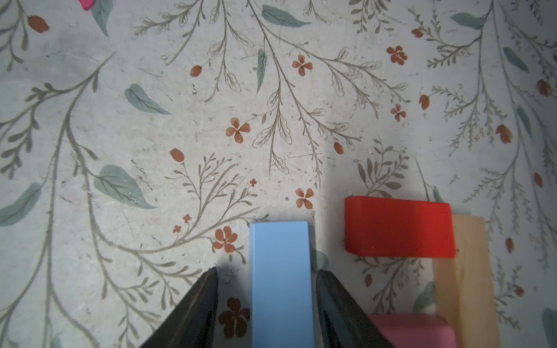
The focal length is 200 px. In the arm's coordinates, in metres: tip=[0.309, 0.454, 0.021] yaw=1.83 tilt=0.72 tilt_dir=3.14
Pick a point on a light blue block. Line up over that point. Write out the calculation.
Light blue block: pixel (280, 301)
Spot straight below the gripper: (271, 282)
Error right in the image ≈ 0.003 m
Error up in the image ≈ -0.005 m
Image right, in the arm's axes = (cos(yaw), sin(yaw)) = (cos(1.83), sin(1.83)) = (-0.256, 0.967)
Image up, in the arm's axes = (-sin(yaw), cos(yaw)) = (-0.967, -0.256)
Move = error right × image right + error up × image up = 0.003 × (-0.256, 0.967) + (-0.005) × (-0.967, -0.256) = (0.004, 0.004) m
Goal = tip + move = (0.309, 0.454) + (0.004, 0.004) = (0.313, 0.458) m
Length of the move = √(0.004² + 0.004²) = 0.006 m
Already lined up (within 0.02 m)? 0.006 < 0.02, so yes
